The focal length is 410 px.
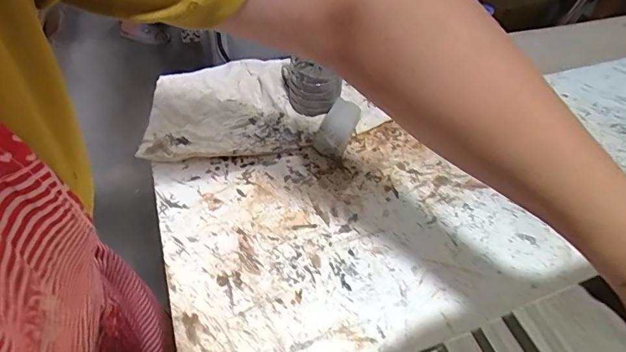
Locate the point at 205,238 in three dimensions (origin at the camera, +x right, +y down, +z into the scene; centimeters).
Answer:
(-10.2, 6.0, 39.1)

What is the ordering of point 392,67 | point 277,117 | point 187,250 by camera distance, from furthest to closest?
point 277,117 → point 187,250 → point 392,67

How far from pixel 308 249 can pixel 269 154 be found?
12.8 cm

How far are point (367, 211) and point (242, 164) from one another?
0.482ft

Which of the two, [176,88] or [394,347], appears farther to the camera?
[176,88]

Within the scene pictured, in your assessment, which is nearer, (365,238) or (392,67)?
(392,67)

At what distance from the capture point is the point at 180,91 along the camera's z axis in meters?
0.538

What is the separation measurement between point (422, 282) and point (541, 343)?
163 millimetres

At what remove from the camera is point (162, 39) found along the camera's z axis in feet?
8.084

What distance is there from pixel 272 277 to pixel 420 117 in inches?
8.41

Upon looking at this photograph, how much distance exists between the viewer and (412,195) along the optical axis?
1.455ft

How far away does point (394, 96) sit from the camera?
0.734ft

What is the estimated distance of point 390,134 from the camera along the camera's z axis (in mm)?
504

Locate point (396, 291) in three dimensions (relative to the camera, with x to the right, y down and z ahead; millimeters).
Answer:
(75, 103, 368)

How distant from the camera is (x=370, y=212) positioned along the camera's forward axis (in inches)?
16.70

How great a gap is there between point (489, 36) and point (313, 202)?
25.3 centimetres

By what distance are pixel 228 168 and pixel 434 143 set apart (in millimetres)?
266

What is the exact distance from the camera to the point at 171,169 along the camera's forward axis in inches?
17.43

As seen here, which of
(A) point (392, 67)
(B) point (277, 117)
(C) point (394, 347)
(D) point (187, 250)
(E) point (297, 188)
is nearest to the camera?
(A) point (392, 67)

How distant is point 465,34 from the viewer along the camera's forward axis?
19.5 centimetres

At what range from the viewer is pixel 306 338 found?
1.105 feet

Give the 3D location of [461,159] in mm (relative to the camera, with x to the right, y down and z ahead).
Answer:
(88, -10, 243)

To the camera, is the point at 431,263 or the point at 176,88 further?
the point at 176,88
